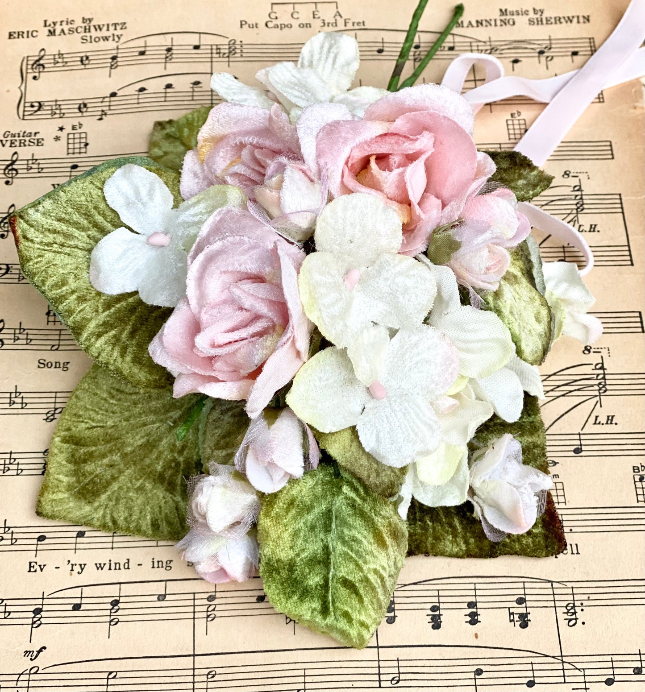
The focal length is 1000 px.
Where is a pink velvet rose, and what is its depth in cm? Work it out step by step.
Position in the image: (237, 313)
Edge pixels: (224, 396), (249, 214)
Size in pixels = sqrt((249 - 224)^2 + (396 - 214)^2) = 184 px
Actual size ≈ 5.1 cm
Depth = focal length * actual size / size in pixels = 1000 * 5.1 / 184 = 27.7 cm
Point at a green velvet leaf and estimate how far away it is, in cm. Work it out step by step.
Position in the image: (66, 272)
Edge pixels: (60, 185), (139, 387)
Size in pixels = sqrt((139 - 60)^2 + (387 - 185)^2) = 217 px
Actual size ≈ 6.6 cm
Depth = focal length * actual size / size in pixels = 1000 * 6.6 / 217 = 30.4 cm
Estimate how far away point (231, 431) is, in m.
0.32
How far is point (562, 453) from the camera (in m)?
0.36
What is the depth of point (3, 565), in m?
0.34
